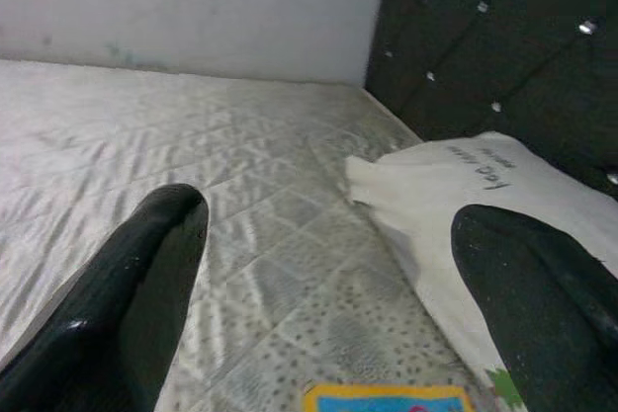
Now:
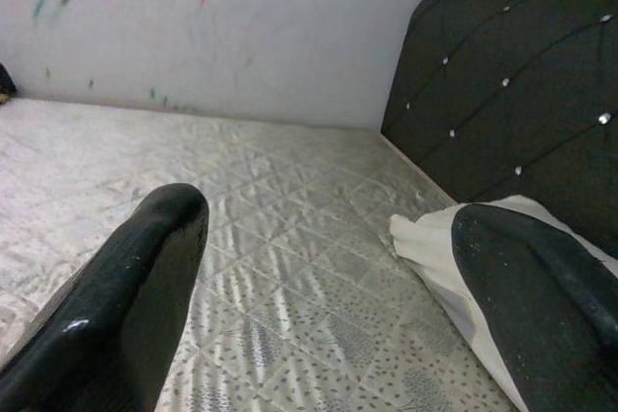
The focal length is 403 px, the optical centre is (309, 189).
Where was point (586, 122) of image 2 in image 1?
[567, 36]
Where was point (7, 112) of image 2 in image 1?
out of view
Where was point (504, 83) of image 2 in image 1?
[481, 9]
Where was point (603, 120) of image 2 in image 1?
[585, 29]
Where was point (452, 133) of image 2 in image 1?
[429, 75]
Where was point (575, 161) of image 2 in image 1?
[556, 85]
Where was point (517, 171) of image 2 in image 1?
[495, 108]
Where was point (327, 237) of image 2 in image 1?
[276, 184]
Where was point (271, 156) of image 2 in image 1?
[234, 109]
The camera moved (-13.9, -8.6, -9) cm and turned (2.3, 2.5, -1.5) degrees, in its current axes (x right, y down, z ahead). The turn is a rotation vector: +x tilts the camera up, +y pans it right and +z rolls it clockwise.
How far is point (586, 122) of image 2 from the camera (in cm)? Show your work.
In image 1: (567, 36)
Lens distortion: small
Without the rotation = (567, 36) rotated by (-2.3, -2.5, 1.5) degrees = (543, 64)
Shift in y = 64 − 122 = -58 px
Pixels from centre = 64 − 189 = -125 px
Depth = (focal length × move down − pixels from centre × move ahead) / shift = (403 × (-8.6) − (-125) × (-9)) / (-58) = (-3465.8 − 1125) / (-58) = -4590.8 / (-58) = 79.2 cm
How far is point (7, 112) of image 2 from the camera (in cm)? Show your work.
In image 1: out of view, so can't triangulate
Estimated depth ≈ 113.0 cm
